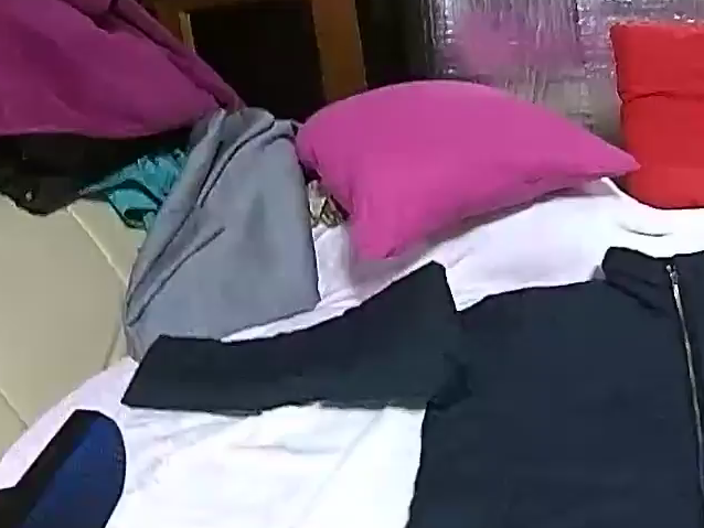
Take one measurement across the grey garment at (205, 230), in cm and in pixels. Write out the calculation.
Real size ≈ 22.9 cm
Opposite edges: (145, 239), (309, 216)
Size in the image = √((309 − 145)² + (239 − 216)²) = 166 px
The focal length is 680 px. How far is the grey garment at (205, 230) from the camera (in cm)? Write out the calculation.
Distance from the camera = focal length × real size / size in the image = 680 × 22.9 / 166 = 93.8 cm
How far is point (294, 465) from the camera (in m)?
0.578
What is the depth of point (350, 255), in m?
0.955
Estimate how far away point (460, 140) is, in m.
0.879
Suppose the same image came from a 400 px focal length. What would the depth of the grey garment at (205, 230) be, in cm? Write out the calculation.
Distance from the camera = focal length × real size / size in the image = 400 × 22.9 / 166 = 55.2 cm
